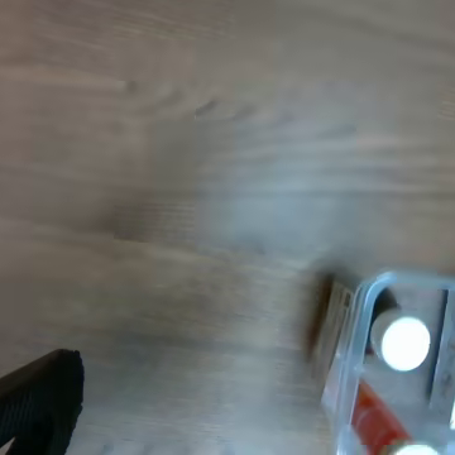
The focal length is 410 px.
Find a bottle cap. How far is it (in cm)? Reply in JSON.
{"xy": [403, 341], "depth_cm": 23.4}
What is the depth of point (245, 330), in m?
0.34
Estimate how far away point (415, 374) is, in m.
0.36
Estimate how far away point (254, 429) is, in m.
0.34
